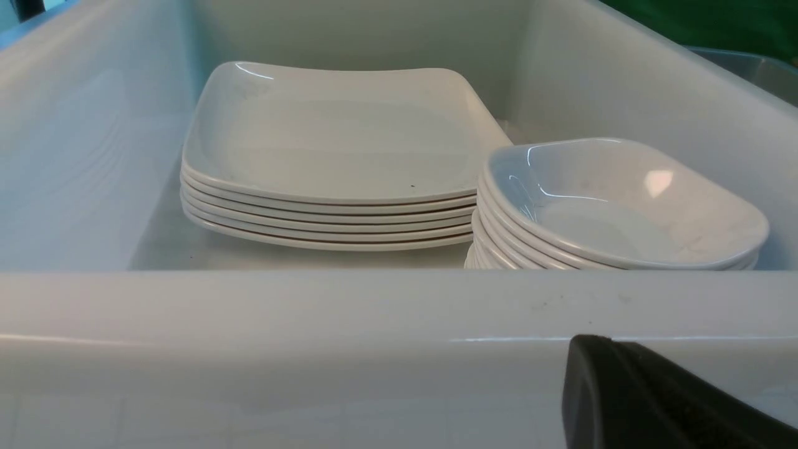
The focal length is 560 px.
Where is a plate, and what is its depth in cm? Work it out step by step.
Position in the image: (308, 136)
Opposite edges: (189, 130), (509, 140)
Apparent span = √((509 − 189)² + (140 − 130)²) = 320 px
Real span ≈ 23.5 cm
Depth = focal length × real span / apparent span = 560 × 23.5 / 320 = 41.1 cm
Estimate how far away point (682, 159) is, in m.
0.343
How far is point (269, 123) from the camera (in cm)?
45.9
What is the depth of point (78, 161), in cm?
30.5
